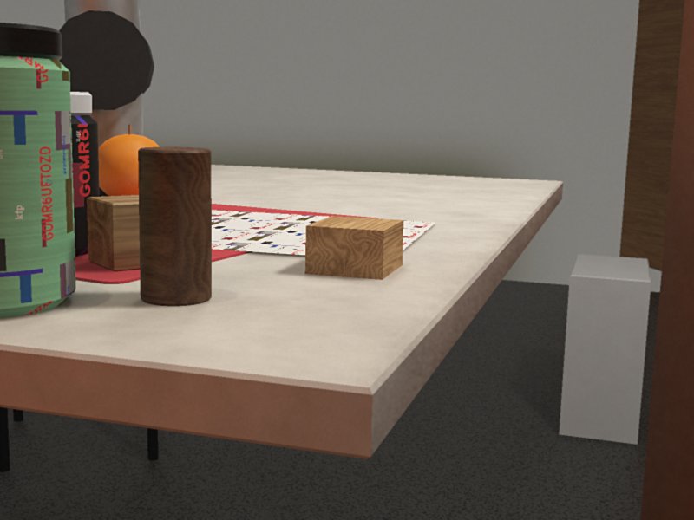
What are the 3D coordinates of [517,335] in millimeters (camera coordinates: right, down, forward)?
(731, 326, 3852)

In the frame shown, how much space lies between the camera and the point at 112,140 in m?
0.88

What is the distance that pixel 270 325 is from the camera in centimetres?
42.5

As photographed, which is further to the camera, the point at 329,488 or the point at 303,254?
the point at 329,488

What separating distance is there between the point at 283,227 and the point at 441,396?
93.02 inches

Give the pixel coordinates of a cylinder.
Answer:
[175,225]

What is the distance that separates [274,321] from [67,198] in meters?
0.12

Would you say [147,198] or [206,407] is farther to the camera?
[147,198]

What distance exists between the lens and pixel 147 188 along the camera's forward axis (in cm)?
45.2

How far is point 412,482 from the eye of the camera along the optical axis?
2.33 meters

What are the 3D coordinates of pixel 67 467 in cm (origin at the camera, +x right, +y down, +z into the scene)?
(-73.9, 54.9, 237.2)

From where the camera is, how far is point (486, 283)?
606 mm

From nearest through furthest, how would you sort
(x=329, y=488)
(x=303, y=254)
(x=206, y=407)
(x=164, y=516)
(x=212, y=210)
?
1. (x=206, y=407)
2. (x=303, y=254)
3. (x=212, y=210)
4. (x=164, y=516)
5. (x=329, y=488)

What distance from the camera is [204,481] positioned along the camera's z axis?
230.6 centimetres

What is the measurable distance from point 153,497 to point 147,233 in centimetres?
188.9

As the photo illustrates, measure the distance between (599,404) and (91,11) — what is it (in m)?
2.10

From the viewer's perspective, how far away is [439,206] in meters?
0.94

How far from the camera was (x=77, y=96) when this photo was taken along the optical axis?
0.57 m
